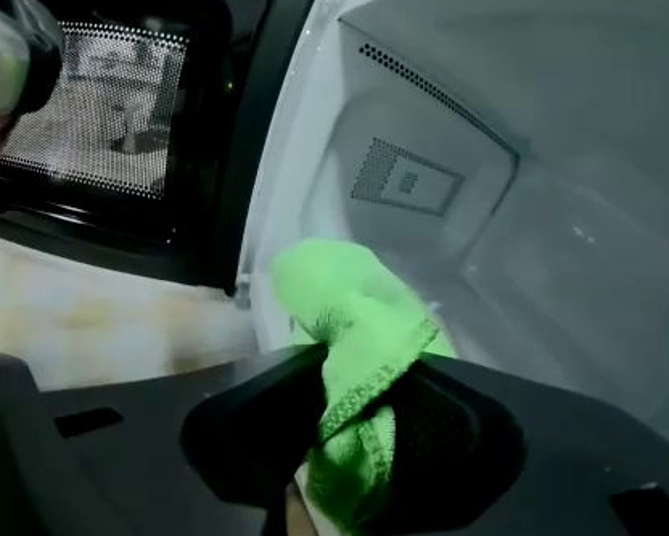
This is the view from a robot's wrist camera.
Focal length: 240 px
- depth of pixel (290, 18)
- 90 mm.
- depth of pixel (512, 261)
- 254 mm.
- depth of pixel (447, 219)
- 269 mm.
- depth of pixel (446, 136)
- 176 mm.
- depth of pixel (389, 42)
- 100 mm.
- depth of pixel (502, 147)
- 191 mm.
- Pixel (409, 181) — depth?
- 215 mm.
